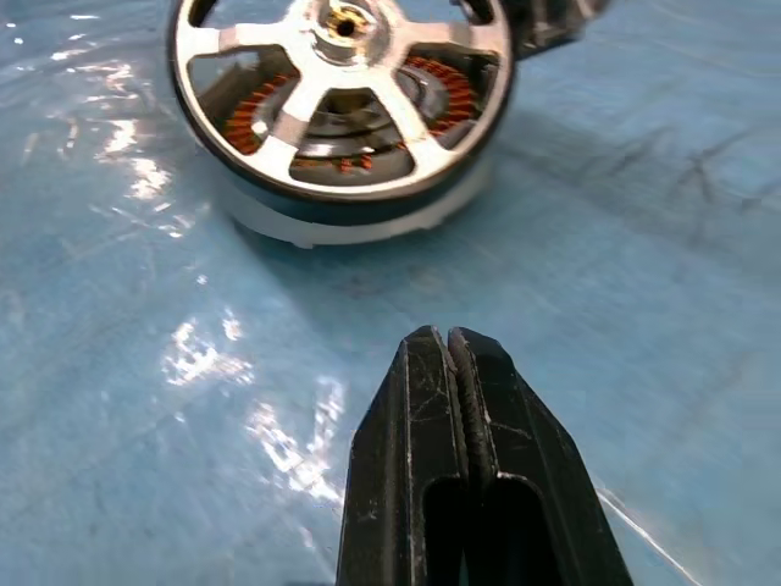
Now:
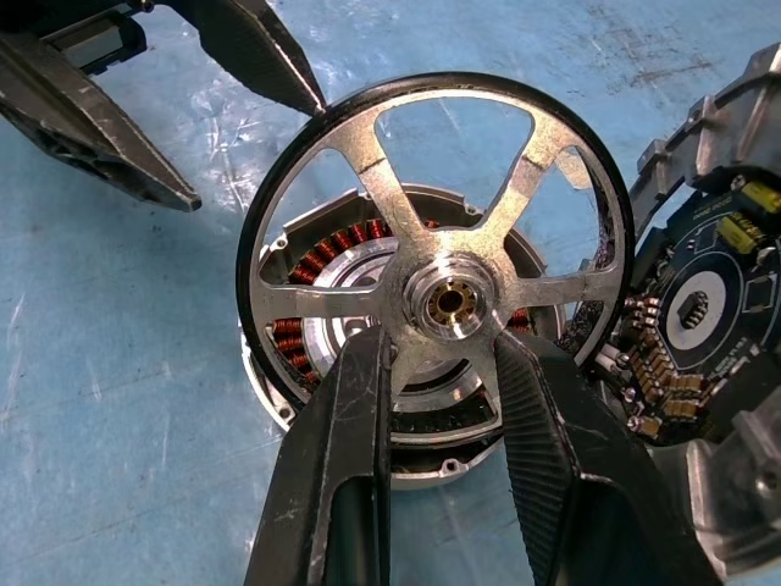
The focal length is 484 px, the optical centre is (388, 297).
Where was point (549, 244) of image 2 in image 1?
hidden
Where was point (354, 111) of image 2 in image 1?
out of view
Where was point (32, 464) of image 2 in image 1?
[23, 326]
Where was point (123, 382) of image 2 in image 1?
[102, 251]
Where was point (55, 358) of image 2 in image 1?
[33, 257]
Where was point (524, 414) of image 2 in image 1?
on the gripper
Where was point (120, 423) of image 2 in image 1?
[104, 274]
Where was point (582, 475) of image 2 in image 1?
on the gripper
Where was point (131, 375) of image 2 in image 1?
[108, 245]
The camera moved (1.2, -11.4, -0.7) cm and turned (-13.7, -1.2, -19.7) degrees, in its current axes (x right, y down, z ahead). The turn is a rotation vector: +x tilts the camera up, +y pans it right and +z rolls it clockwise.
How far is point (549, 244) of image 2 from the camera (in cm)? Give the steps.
Same point in image 1: hidden, so can't triangulate
Depth by eye ≈ 19.5 cm
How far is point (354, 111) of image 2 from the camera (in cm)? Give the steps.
Same point in image 1: out of view, so can't triangulate
Depth by eye ≈ 8.9 cm
